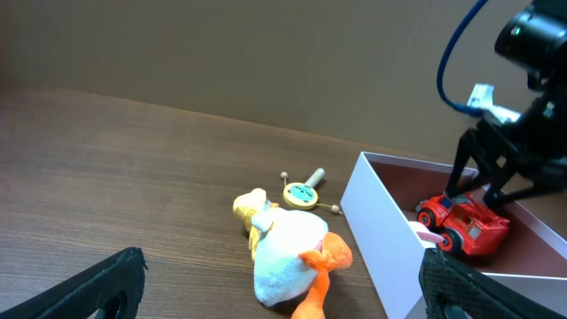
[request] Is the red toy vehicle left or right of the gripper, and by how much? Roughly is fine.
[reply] 227 millimeters right
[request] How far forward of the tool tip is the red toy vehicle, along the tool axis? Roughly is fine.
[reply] 232 millimeters
